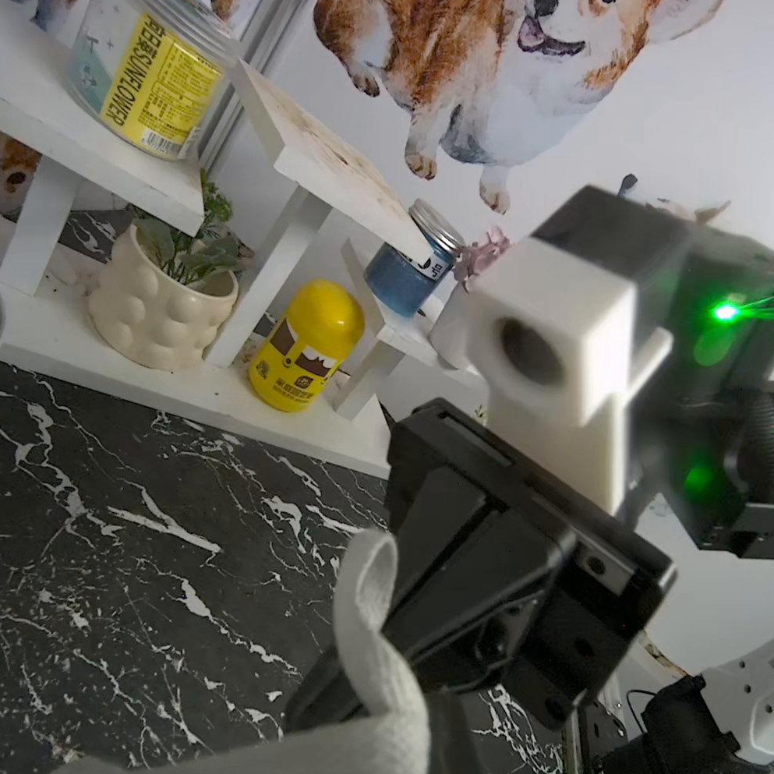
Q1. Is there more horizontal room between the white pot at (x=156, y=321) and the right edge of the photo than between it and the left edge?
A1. yes

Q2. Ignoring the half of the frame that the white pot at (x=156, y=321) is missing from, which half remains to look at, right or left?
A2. left

